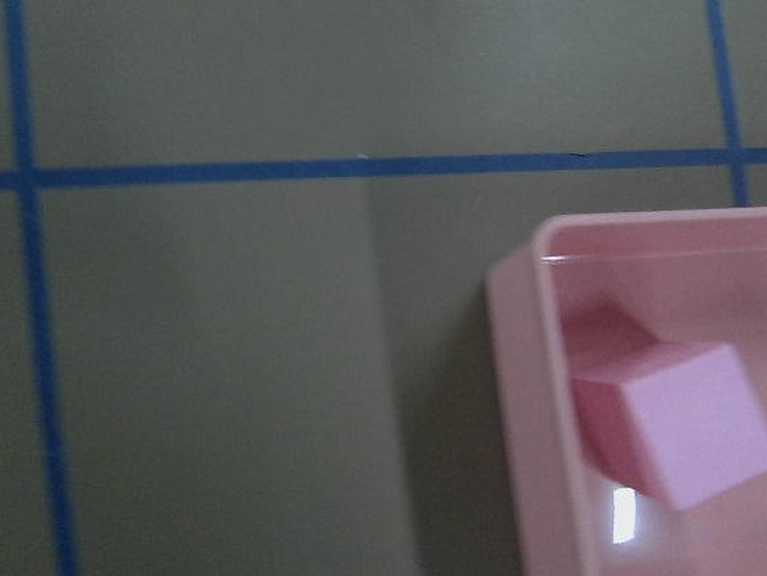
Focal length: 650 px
estimated depth of the purple block	310mm.
required jaw opening for the purple block	86mm.
